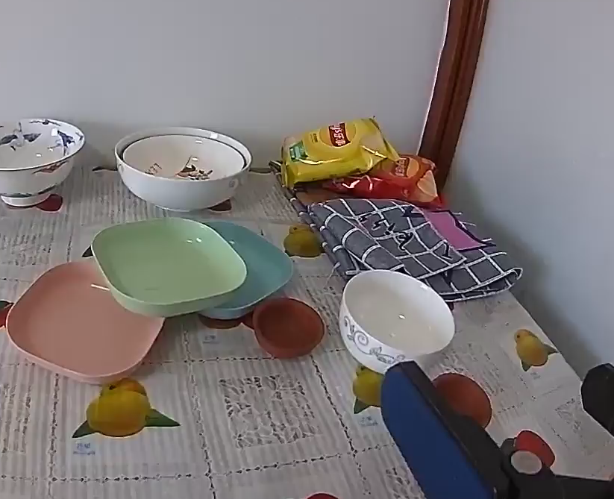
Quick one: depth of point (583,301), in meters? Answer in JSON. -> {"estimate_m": 0.645}
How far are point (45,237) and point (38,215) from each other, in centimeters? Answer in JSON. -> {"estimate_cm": 5.9}
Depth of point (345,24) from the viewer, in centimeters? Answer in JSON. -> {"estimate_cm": 74.1}
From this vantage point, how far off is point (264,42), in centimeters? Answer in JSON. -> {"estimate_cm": 70.4}
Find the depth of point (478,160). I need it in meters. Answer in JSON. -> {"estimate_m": 0.852}
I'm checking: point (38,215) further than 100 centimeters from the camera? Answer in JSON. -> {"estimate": false}
